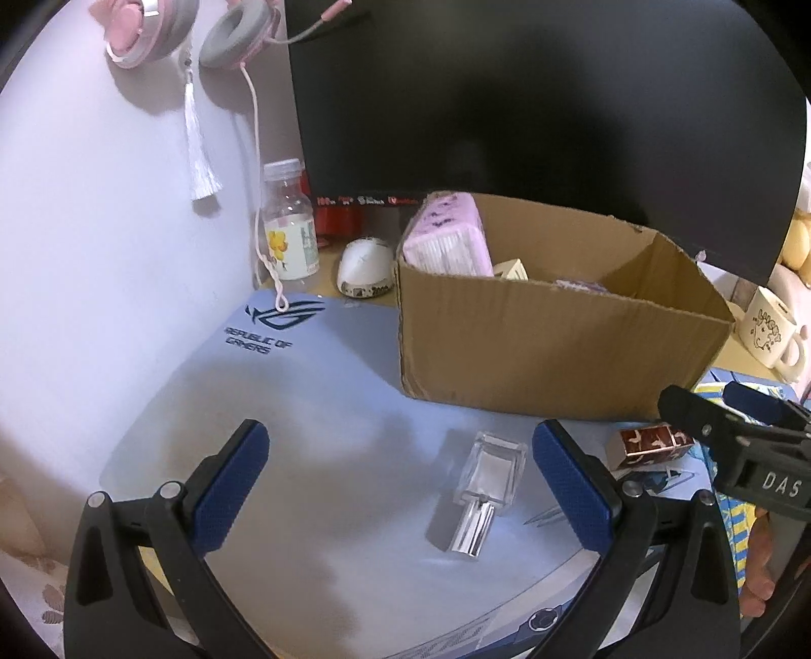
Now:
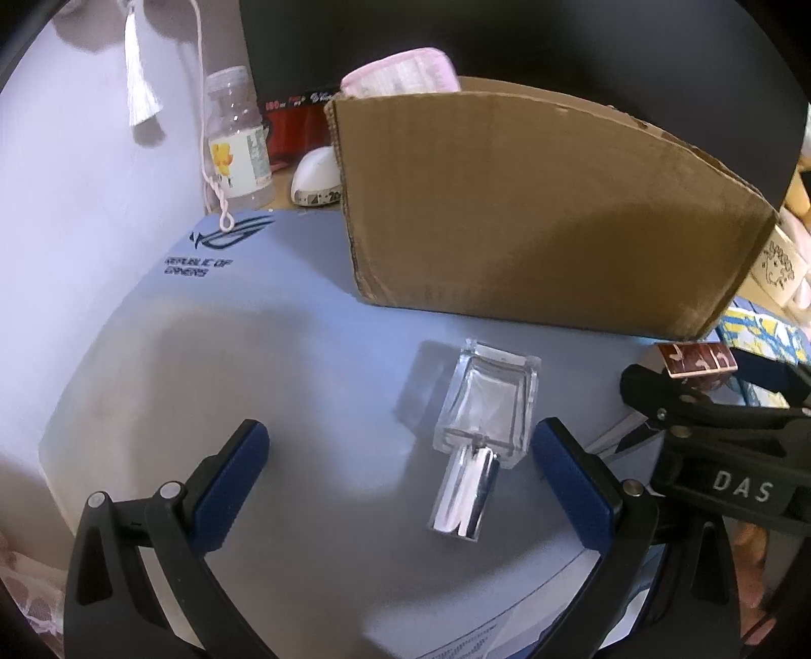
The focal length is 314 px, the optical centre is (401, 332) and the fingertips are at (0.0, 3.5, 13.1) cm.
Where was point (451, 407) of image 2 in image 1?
[467, 476]
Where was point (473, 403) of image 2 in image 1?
[481, 473]
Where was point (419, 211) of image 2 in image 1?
[452, 347]
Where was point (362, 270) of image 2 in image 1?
[407, 376]
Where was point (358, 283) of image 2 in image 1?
[403, 383]
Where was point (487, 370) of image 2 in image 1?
[492, 452]
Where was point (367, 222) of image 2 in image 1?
[414, 348]
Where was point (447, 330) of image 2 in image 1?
[467, 420]
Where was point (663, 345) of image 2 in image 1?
[625, 431]
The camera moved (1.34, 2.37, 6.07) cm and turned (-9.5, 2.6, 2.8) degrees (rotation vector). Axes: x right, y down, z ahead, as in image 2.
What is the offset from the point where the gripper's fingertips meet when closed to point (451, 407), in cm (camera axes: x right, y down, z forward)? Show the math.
Match in image 1: (467, 476)
Lens distortion: small
Corrected for the turn = (467, 476) rotated by (9.5, -2.6, -2.8) degrees = (454, 413)
Disparity in y = 413 - 407 = 6 px, too small to triangulate
Depth by eye: about 11.1 cm
Right of the camera = (x - centre x) * depth / focal length = (451 - 401) * 11.1 / 314 = 1.8 cm
Down from the camera = (y - centre y) * depth / focal length = (407 - 332) * 11.1 / 314 = 2.7 cm
Offset = (right, down, depth) - fingertips = (1.8, 2.7, 11.1) - (0.0, 3.5, 13.1) = (1.8, -0.8, -2.0) cm
Would closing now pinch that exact spot? maybe
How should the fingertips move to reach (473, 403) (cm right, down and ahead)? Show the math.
Match in image 1: (481, 473)
Lens distortion: small
Corrected for the turn = (481, 473) rotated by (9.5, -2.6, -2.8) degrees = (467, 410)
Disparity in y = 410 - 403 = 7 px, too small to triangulate
Depth by eye: about 11.5 cm
Right of the camera: about 2.8 cm
Down from the camera: about 2.7 cm
Offset = (right, down, depth) - fingertips = (2.8, 2.7, 11.5) - (0.0, 3.5, 13.1) = (2.8, -0.8, -1.6) cm
Would closing now pinch that exact spot? maybe
